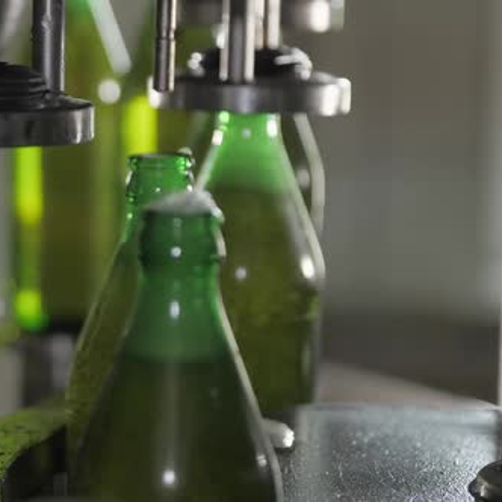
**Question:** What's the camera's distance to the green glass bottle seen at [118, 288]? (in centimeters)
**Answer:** It's 92.5 cm away.

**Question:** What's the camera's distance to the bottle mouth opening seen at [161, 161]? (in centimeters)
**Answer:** It's 88.3 cm away.

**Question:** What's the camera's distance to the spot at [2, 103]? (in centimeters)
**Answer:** It's 79.3 cm away.

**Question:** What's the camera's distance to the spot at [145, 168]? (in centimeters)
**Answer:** It's 88.5 cm away.

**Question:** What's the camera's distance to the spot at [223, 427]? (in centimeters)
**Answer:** It's 75.1 cm away.

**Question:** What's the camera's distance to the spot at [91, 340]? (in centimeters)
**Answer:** It's 94.3 cm away.

